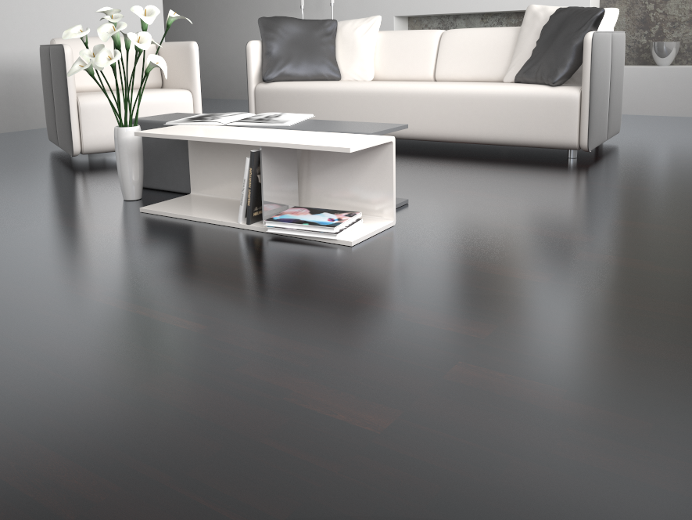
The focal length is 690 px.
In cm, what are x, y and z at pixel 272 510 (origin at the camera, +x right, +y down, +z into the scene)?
(-10, 34, 101)

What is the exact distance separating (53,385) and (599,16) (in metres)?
3.13

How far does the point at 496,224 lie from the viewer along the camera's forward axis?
7.91 ft

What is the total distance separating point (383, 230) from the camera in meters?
2.35

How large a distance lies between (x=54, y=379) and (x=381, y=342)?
0.66m

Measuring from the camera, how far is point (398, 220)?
8.15 ft

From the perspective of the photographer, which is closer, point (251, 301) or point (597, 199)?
point (251, 301)

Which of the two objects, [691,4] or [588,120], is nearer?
[588,120]

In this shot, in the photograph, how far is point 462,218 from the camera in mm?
2490

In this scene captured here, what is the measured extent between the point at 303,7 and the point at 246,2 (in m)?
0.98

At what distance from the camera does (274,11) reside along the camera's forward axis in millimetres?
7228

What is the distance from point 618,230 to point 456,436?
1399mm

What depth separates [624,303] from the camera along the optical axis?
1706 mm

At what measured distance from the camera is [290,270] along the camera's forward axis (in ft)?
6.49

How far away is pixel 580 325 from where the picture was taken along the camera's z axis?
1587 mm

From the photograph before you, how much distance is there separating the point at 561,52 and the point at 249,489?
3.16 meters

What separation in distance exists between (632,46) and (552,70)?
257cm

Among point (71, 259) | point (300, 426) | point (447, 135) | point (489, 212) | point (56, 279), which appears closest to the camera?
point (300, 426)

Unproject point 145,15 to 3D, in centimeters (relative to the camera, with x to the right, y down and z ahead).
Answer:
(-79, -95, 258)

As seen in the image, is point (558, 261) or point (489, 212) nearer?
point (558, 261)

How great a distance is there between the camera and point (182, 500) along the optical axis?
1.03 meters

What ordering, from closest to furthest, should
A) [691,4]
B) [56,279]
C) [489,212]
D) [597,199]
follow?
1. [56,279]
2. [489,212]
3. [597,199]
4. [691,4]

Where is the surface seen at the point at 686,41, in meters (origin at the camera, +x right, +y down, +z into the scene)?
(2.74, -1.75, 5.41)
